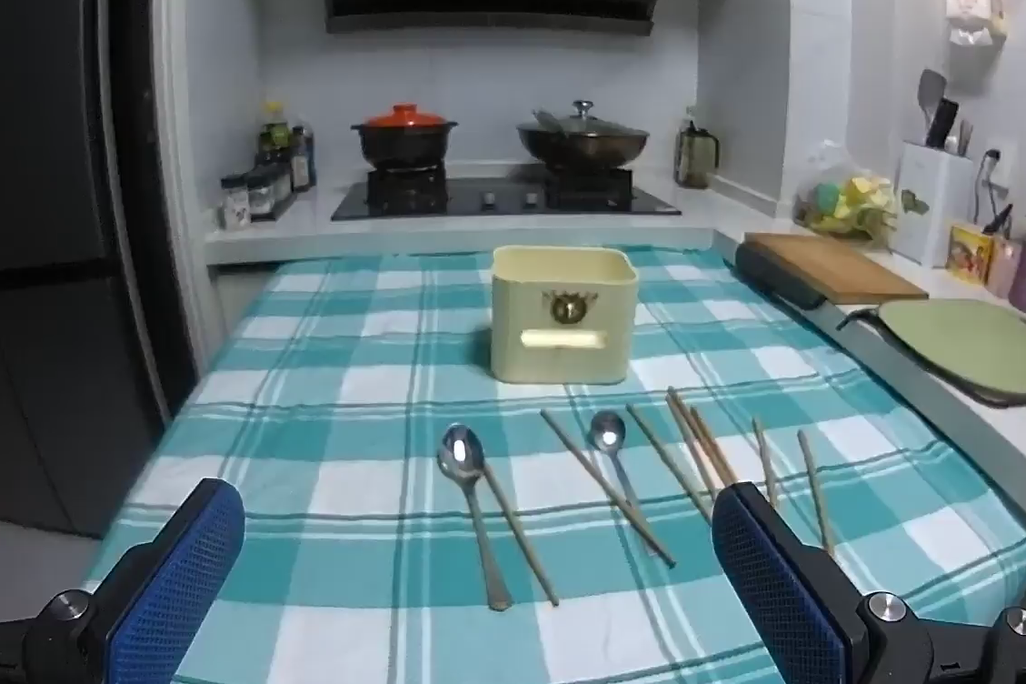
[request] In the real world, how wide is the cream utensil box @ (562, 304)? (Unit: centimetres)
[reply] about 15.4 cm
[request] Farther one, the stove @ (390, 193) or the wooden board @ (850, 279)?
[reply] the stove
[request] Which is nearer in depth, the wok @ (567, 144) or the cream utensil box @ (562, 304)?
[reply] the cream utensil box
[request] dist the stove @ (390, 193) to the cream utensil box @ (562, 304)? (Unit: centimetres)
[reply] about 73.7 cm
